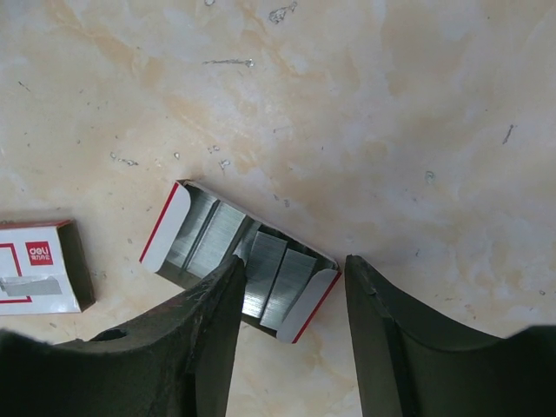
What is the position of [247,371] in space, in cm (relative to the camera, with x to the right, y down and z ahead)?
(-1.4, 7.5, 17.3)

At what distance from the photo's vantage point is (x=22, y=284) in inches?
6.36

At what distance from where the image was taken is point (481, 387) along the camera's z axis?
1.72 inches

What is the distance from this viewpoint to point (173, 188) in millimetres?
145

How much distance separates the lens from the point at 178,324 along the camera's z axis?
8.1 centimetres

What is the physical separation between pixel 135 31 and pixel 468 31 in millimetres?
117

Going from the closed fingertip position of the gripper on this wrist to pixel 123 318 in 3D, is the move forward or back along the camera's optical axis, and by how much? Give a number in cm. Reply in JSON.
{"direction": "forward", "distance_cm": 2.6}

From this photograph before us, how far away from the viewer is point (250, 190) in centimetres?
14.9

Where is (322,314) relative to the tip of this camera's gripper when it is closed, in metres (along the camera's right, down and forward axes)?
(0.012, 0.024, 0.011)

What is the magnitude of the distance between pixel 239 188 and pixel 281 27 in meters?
0.060

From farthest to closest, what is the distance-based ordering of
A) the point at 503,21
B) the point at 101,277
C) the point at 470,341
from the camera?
the point at 101,277 > the point at 503,21 > the point at 470,341

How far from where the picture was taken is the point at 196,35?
136mm

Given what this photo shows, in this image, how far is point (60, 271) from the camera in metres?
0.157

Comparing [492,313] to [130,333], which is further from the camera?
[492,313]

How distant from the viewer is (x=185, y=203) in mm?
145

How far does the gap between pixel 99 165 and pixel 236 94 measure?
63 millimetres

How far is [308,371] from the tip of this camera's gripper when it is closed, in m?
0.056

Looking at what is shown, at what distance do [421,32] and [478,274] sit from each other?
0.094 m

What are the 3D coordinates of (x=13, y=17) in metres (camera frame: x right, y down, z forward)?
(-0.096, -0.070, 0.144)

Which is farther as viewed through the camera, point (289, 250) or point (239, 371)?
point (239, 371)

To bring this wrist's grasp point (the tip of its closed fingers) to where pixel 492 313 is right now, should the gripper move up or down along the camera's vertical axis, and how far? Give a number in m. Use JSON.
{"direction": "down", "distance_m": 0.022}

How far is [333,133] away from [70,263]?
0.389ft

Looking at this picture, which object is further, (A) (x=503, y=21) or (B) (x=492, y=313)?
(B) (x=492, y=313)

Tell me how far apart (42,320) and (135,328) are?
13.2 centimetres

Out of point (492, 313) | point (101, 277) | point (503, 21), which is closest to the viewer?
point (503, 21)

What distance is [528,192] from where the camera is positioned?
13.3cm

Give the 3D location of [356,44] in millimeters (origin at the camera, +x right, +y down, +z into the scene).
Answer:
(28, -57, 129)
